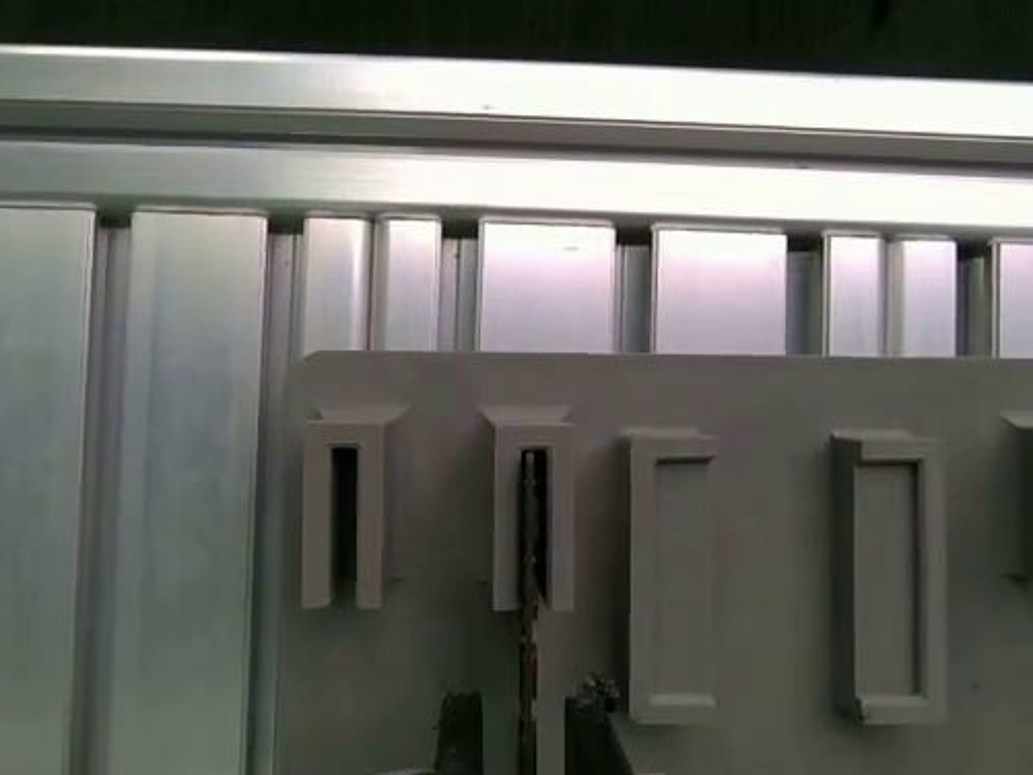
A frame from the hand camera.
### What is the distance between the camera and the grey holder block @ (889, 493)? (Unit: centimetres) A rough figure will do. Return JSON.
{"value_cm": 17}

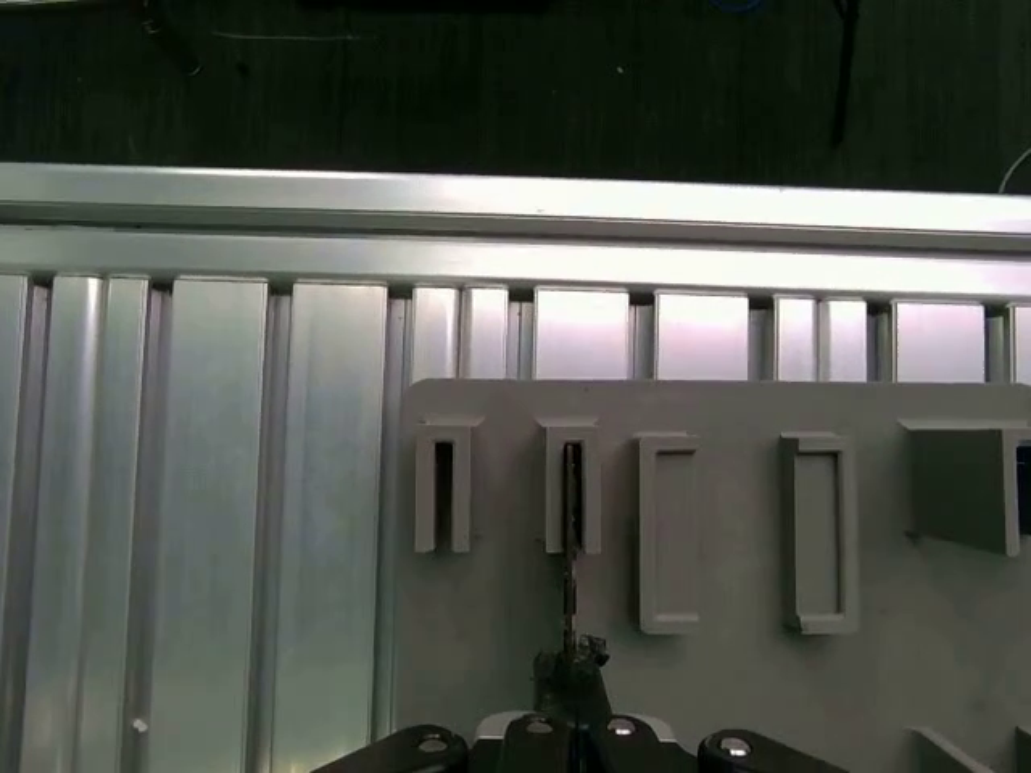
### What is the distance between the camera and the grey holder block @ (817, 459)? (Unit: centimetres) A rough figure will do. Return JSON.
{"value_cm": 19}

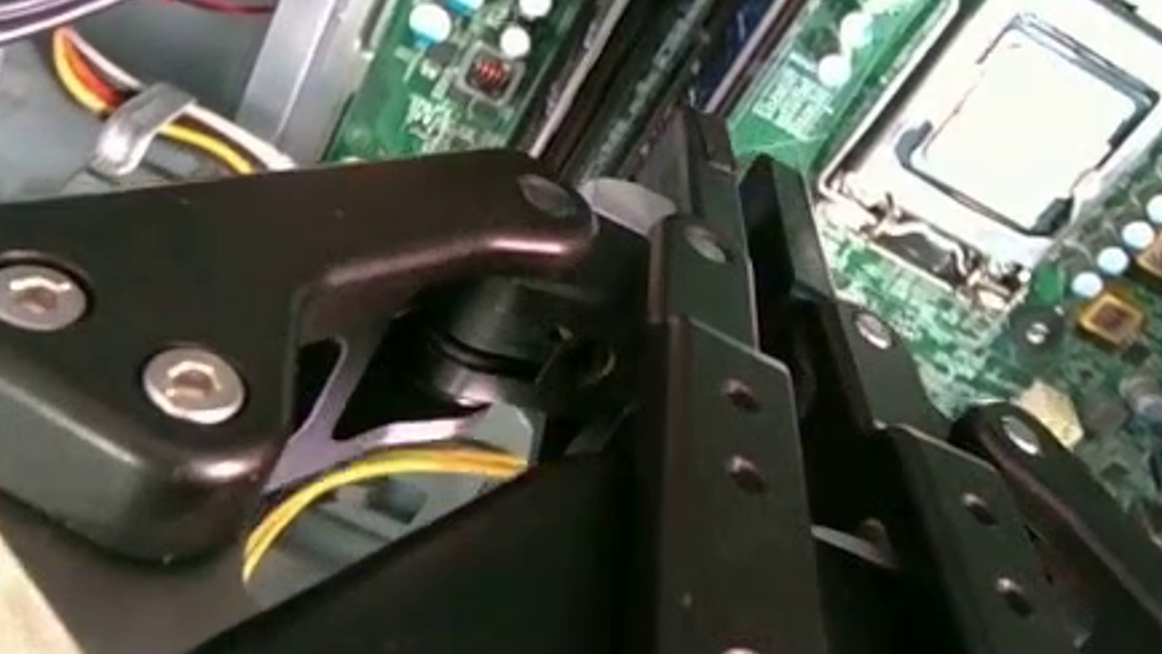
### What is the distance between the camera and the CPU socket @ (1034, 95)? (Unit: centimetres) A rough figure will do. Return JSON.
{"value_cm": 20}

